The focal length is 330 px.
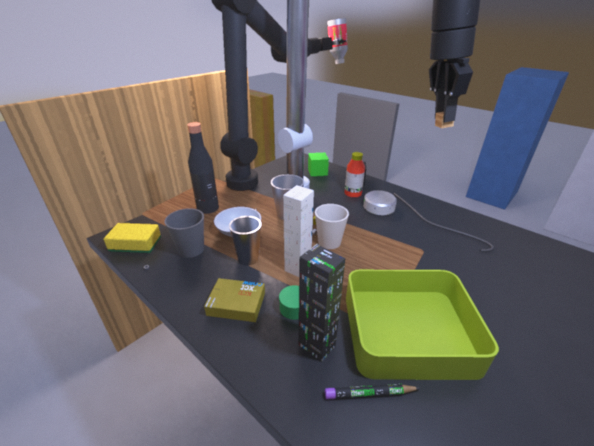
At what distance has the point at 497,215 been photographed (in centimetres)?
219.1

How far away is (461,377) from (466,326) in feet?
0.323

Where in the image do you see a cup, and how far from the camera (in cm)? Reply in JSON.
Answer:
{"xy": [246, 240], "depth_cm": 66.4}

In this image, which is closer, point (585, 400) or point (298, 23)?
point (585, 400)

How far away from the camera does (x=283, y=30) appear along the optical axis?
91.2 centimetres

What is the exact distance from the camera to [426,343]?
21.63 inches

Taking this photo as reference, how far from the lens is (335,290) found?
18.00 inches

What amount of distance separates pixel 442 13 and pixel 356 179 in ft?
1.600

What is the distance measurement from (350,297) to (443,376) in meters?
0.182

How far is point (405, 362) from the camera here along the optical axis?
47.5 cm

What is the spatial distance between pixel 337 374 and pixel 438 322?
212mm

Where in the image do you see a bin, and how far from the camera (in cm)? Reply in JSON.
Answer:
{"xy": [416, 326], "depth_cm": 57.7}

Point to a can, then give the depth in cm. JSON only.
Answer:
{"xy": [379, 203], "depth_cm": 86.6}

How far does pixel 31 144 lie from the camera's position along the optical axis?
861 mm

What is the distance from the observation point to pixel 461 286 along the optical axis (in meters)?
0.584

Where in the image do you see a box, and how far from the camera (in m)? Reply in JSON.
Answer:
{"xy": [235, 299], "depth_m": 0.596}

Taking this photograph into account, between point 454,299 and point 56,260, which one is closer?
point 454,299

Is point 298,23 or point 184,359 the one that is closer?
point 298,23

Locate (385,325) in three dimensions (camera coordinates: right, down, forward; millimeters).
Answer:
(156, 179, 579)

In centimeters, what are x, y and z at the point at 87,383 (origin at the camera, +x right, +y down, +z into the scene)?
(-77.0, 59.0, 121.1)

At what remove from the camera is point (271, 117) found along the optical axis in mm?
2395
